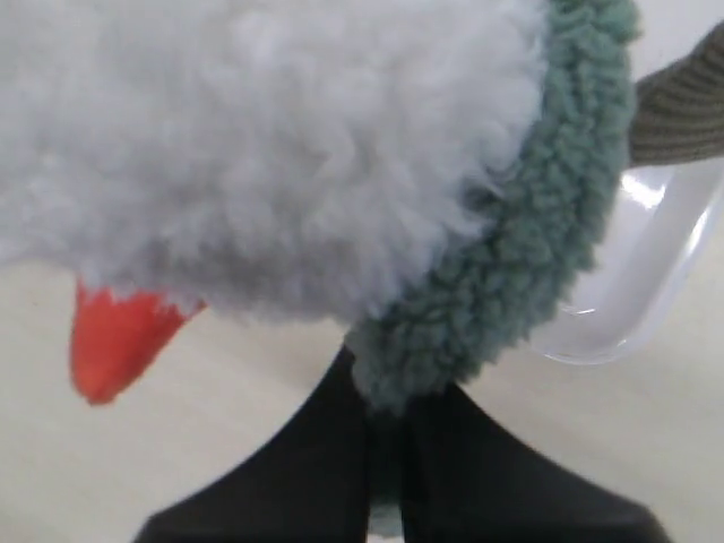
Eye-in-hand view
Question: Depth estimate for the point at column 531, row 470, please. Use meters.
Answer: 0.066 meters

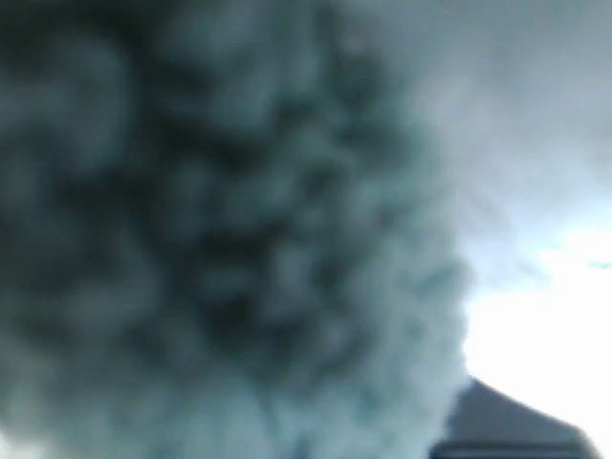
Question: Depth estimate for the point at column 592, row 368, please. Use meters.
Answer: 0.186 meters

